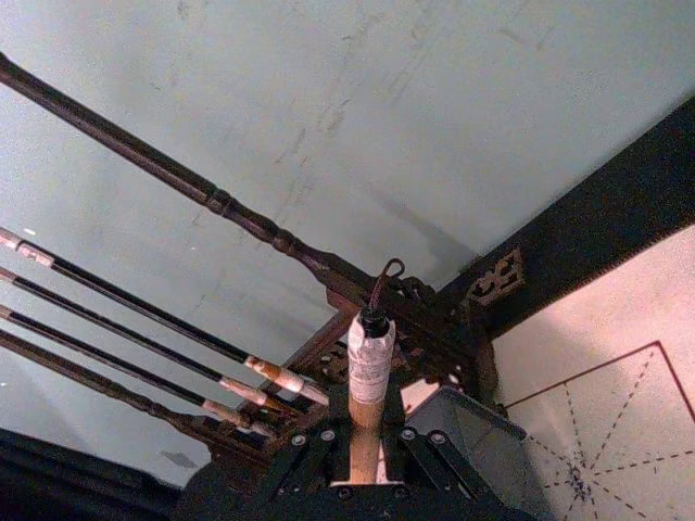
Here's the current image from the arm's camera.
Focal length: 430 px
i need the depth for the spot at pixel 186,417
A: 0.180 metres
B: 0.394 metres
B
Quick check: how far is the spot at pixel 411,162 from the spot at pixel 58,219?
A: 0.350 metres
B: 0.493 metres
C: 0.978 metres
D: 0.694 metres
A
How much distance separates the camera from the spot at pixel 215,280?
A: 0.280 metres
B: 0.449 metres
B
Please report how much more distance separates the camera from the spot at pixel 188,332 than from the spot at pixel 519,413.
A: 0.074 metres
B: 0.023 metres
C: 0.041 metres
C
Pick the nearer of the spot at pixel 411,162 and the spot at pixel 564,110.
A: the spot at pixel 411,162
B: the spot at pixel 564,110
B
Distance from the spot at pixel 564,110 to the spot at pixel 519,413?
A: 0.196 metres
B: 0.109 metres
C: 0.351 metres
A
